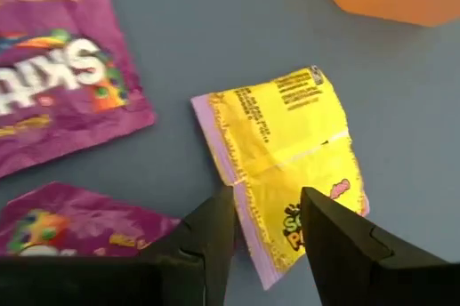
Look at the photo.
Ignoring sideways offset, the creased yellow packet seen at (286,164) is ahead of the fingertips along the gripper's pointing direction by 0.017 m.
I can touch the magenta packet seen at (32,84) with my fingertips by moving 0.076 m to the left, 0.043 m up and 0.005 m back.
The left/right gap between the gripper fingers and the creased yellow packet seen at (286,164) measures 0.008 m to the right.
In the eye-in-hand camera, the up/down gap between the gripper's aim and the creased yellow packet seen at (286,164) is 0.006 m up.
